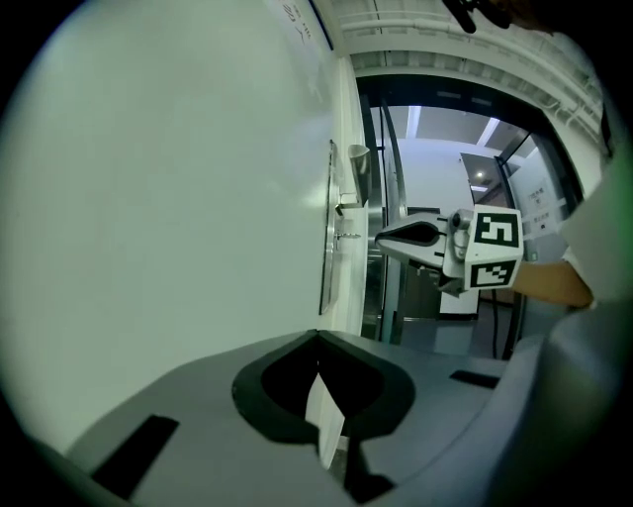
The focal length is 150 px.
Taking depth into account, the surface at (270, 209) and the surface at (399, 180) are 704 millimeters apart.
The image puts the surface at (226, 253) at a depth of 82 millimeters.
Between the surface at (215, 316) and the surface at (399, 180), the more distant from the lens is the surface at (399, 180).
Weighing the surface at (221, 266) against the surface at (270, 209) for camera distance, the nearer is the surface at (221, 266).
